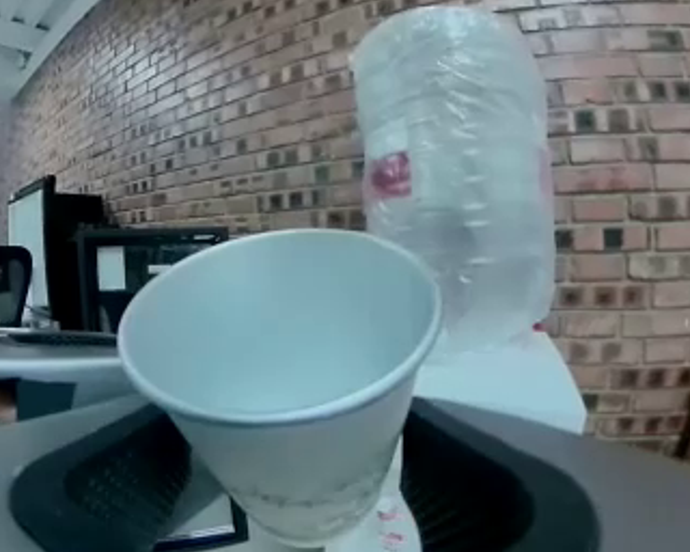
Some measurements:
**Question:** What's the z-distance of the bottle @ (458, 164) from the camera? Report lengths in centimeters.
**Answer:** 33.2 cm

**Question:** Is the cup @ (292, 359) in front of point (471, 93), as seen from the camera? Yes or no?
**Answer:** yes

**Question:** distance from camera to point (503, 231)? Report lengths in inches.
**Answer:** 13.3 in

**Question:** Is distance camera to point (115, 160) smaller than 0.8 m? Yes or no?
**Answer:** no

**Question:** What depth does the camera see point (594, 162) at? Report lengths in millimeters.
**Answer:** 562 mm

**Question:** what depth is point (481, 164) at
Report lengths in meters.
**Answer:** 0.327 m

